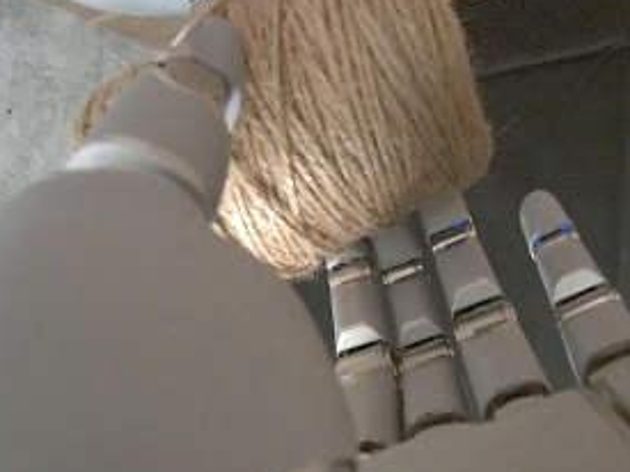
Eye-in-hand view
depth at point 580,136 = 493 mm
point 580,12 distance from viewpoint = 513 mm
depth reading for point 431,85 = 119 mm
